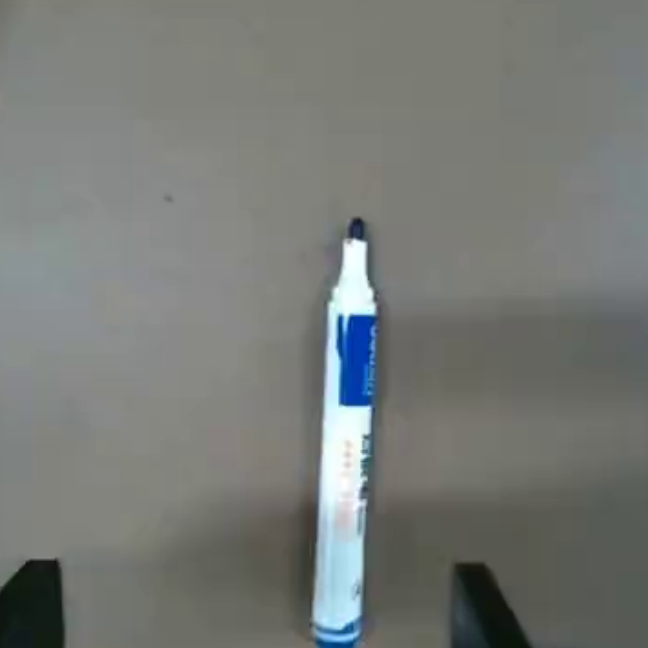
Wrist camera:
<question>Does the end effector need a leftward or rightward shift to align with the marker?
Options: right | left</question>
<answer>right</answer>
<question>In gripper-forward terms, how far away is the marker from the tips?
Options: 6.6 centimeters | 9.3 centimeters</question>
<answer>6.6 centimeters</answer>
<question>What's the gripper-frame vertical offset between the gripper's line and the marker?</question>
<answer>Up by 1.1 centimeters.</answer>
